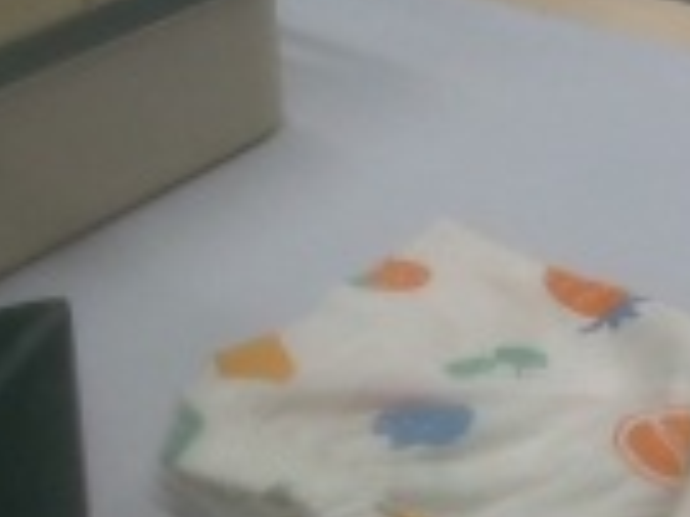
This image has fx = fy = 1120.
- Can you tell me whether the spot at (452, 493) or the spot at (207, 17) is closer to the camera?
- The spot at (452, 493)
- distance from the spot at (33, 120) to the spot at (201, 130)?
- 8.0 centimetres
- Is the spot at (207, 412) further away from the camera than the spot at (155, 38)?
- No
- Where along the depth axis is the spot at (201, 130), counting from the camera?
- 46.7 centimetres
